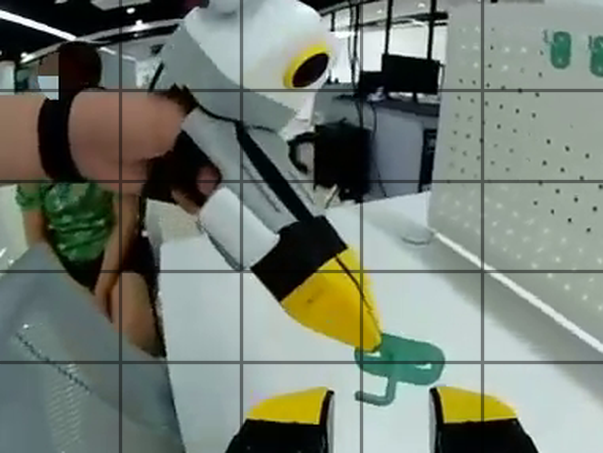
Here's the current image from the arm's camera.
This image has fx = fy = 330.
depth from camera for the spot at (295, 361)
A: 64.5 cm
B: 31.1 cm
B: 31.1 cm
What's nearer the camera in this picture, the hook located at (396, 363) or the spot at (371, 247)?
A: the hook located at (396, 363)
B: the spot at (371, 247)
A: the hook located at (396, 363)
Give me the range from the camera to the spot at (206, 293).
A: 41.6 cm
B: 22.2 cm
A: 41.6 cm
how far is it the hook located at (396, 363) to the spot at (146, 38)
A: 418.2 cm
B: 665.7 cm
B: 665.7 cm
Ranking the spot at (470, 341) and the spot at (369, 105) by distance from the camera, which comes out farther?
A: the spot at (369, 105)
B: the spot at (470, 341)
A: the spot at (369, 105)
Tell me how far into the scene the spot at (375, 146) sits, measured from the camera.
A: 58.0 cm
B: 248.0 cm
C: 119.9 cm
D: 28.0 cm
B: 248.0 cm
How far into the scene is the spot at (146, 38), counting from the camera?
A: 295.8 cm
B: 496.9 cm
B: 496.9 cm
